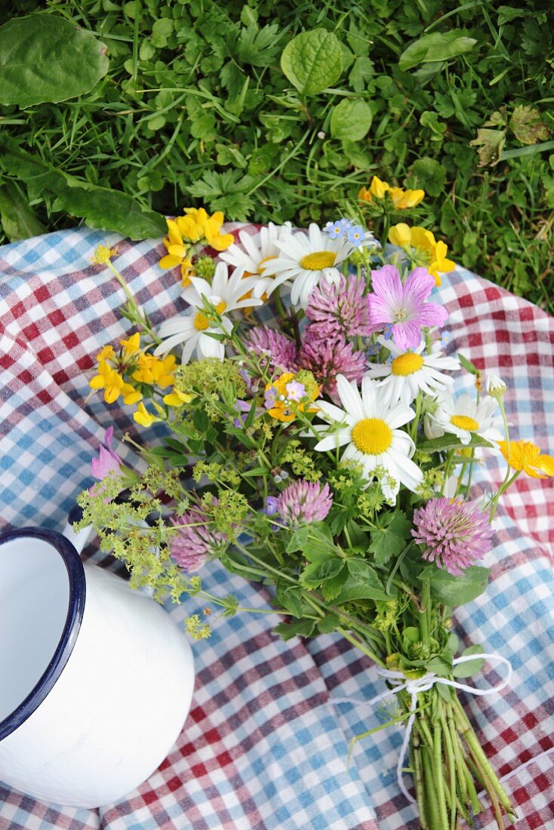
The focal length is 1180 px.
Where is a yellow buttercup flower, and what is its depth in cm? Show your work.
Pixel: (422, 249)
Edge pixels: (393, 225), (450, 271)
Size in pixels = √((450 - 393)² + (271 - 225)²) = 73 px
True size ≈ 3.4 cm
Depth = focal length × true size / size in pixels = 1180 × 3.4 / 73 = 55.0 cm
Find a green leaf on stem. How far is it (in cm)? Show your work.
Pixel: (457, 585)
Edge pixels: (431, 587), (487, 582)
Size in pixels = √((487 - 431)² + (587 - 582)²) = 56 px
True size ≈ 2.5 cm
Depth = focal length × true size / size in pixels = 1180 × 2.5 / 56 = 52.7 cm
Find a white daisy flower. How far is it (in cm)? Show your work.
Pixel: (370, 434)
Edge pixels: (337, 376), (413, 490)
Size in pixels = √((413 - 337)² + (490 - 376)²) = 137 px
True size ≈ 5.8 cm
Depth = focal length × true size / size in pixels = 1180 × 5.8 / 137 = 50.0 cm
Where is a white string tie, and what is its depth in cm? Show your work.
Pixel: (420, 688)
Edge pixels: (332, 703), (502, 656)
Size in pixels = √((502 - 332)² + (703 - 656)²) = 176 px
True size ≈ 8.1 cm
Depth = focal length × true size / size in pixels = 1180 × 8.1 / 176 = 54.3 cm
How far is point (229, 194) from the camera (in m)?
0.611
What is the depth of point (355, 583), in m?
0.508
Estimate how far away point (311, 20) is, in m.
0.607
